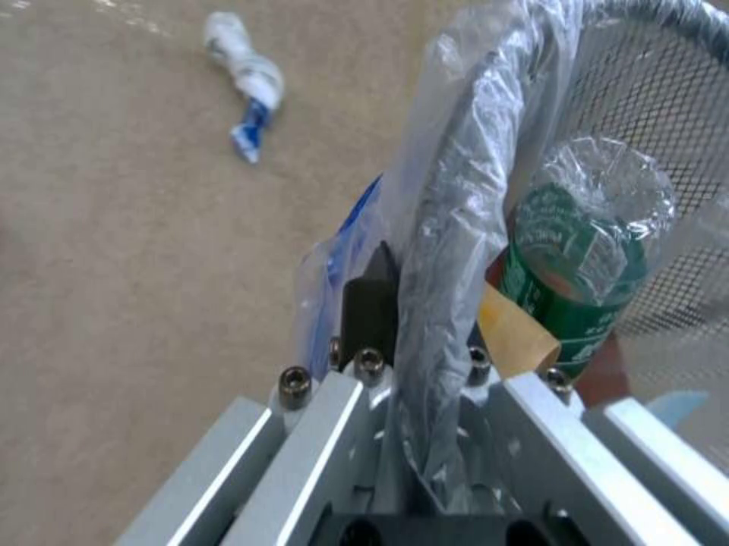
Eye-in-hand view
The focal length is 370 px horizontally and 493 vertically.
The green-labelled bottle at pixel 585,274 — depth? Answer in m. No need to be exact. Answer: About 0.14 m
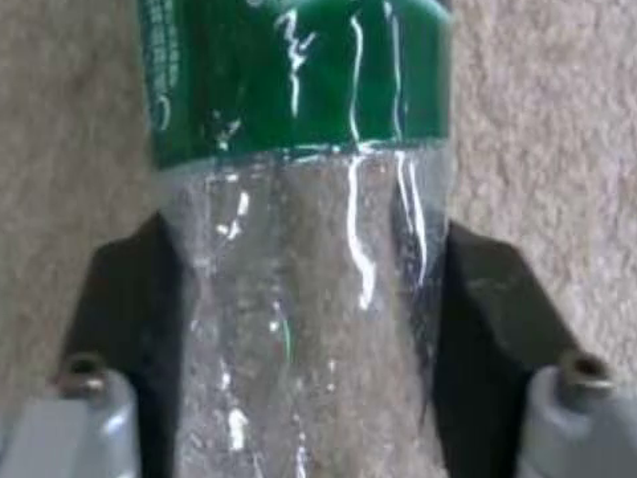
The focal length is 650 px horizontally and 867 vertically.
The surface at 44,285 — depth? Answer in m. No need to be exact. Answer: About 0.12 m
